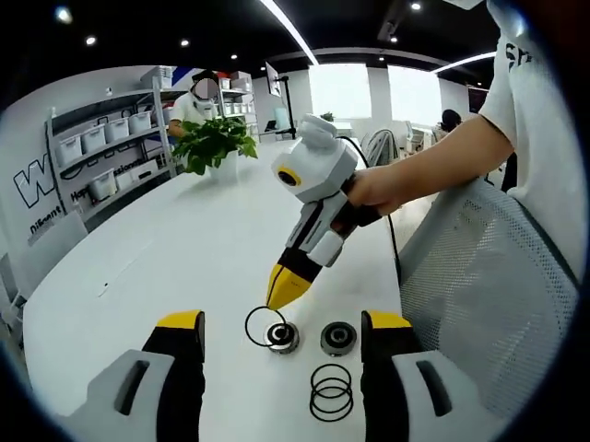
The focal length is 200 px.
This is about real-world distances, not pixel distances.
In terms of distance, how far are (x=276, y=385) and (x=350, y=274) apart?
200 millimetres

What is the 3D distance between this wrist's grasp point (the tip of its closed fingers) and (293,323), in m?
0.136

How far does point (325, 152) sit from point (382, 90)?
6062 mm

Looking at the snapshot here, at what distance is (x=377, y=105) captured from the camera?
14.521ft

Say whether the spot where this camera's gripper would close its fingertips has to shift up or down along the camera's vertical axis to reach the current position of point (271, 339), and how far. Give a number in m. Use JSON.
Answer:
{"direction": "down", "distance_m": 0.073}

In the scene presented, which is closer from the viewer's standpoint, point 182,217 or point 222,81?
point 182,217

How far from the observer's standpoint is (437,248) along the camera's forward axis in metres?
0.230

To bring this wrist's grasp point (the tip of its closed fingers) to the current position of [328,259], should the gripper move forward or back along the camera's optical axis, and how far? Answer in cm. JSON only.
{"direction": "forward", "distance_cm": 5.7}

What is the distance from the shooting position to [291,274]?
0.574ft

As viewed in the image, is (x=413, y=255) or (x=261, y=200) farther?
(x=261, y=200)

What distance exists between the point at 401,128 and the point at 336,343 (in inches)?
240.54

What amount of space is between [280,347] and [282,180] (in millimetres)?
187

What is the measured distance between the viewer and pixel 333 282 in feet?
0.939

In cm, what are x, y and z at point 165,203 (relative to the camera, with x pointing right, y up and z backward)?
(-53.1, 9.2, -70.3)

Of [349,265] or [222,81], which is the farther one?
[222,81]

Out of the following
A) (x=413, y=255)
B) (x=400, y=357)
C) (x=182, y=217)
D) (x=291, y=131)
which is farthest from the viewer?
(x=291, y=131)

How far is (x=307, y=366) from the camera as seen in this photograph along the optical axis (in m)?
0.178

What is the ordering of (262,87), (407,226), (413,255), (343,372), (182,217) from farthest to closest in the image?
(262,87) > (407,226) > (182,217) > (413,255) > (343,372)

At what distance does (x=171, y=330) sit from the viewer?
2.97 inches

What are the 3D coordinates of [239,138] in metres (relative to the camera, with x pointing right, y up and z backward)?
(-0.209, 0.349, -0.718)

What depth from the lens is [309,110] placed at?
16.449 ft

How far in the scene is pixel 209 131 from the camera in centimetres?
67.4

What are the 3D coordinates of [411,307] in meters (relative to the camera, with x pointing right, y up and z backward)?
(0.182, -0.124, -0.235)

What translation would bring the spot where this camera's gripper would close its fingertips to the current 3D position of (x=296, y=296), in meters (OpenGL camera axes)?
(0.002, -0.011, -0.064)

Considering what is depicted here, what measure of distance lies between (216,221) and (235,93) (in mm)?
4282

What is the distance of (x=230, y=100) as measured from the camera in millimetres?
3692

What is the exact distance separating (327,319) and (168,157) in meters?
2.681
